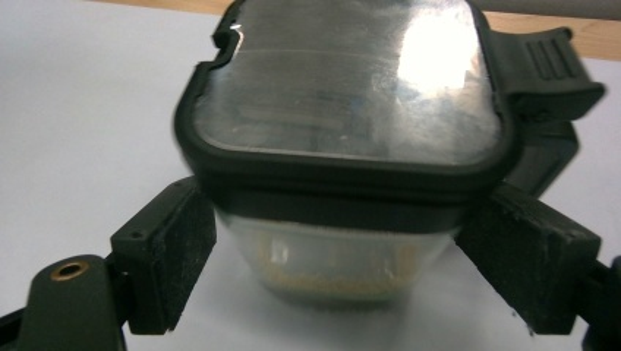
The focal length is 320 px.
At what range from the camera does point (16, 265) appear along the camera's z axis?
145 millimetres

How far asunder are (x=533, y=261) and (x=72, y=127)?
23.7 centimetres

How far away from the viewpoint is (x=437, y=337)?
0.383 ft

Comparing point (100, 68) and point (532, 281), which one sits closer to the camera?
point (532, 281)

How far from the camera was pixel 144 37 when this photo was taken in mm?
250

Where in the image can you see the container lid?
(352, 81)

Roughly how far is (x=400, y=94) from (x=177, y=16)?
26.3cm

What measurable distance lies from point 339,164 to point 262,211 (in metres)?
0.022

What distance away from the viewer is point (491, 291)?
0.124 m

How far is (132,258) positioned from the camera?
0.063m

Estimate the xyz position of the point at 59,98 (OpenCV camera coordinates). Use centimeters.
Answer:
(-16.8, -5.1, 21.2)

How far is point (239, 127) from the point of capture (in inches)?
2.61

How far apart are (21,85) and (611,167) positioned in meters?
0.360

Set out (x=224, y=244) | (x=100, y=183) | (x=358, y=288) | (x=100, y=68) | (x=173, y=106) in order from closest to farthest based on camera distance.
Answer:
(x=358, y=288) < (x=224, y=244) < (x=100, y=183) < (x=173, y=106) < (x=100, y=68)

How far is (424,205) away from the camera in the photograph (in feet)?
0.208

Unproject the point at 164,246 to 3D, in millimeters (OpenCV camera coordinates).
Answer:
(-31, 15, 67)

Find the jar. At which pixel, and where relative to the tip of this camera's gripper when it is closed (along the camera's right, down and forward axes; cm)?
(344, 132), offset (-0.2, -1.5, -4.8)

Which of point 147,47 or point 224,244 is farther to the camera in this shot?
point 147,47

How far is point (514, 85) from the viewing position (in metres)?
0.074
